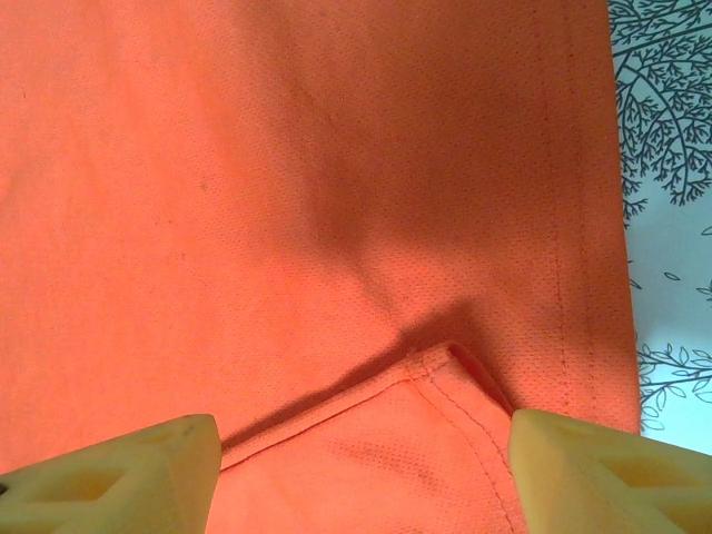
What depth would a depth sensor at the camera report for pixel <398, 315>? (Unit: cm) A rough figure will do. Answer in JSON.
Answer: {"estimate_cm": 14}
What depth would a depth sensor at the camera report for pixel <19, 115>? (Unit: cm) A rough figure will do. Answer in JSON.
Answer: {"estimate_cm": 19}
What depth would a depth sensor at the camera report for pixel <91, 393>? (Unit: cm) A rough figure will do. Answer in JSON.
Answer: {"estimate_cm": 19}
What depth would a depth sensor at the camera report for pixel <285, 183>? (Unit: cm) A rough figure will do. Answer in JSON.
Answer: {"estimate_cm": 14}
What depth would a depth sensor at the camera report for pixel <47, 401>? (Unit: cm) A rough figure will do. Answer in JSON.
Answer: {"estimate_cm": 21}
